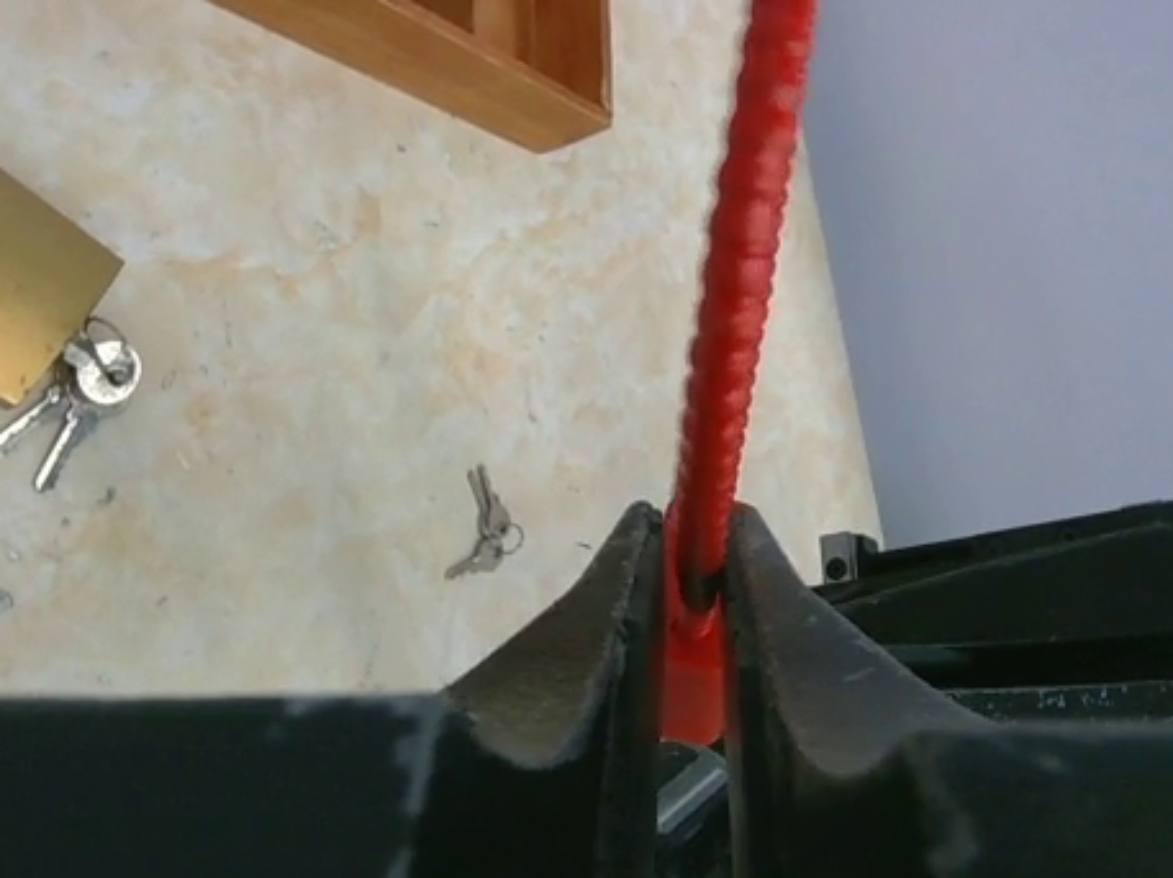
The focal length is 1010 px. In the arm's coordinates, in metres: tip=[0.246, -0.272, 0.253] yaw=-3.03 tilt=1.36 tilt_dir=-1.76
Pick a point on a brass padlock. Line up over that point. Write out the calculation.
Brass padlock: at (3, 278)
Spot straight below the gripper: (20, 633)
Error right in the picture ≈ -0.032 m
Error up in the picture ≈ 0.094 m
Picture right, in the arm's axes = (cos(yaw), sin(yaw)) = (cos(-3.03), sin(-3.03)) = (-0.994, -0.111)
Picture up, in the arm's axes = (-sin(yaw), cos(yaw)) = (0.111, -0.994)
Move = error right × picture right + error up × picture up = -0.032 × (-0.994, -0.111) + 0.094 × (0.111, -0.994) = (0.042, -0.090) m
New position = tip + move = (0.246, -0.272) + (0.042, -0.090) = (0.288, -0.362) m
Distance to move = √(0.042² + (-0.090)²) = 0.099 m
Lined up before moving (within 0.02 m)? 0.099 ≥ 0.02, so no
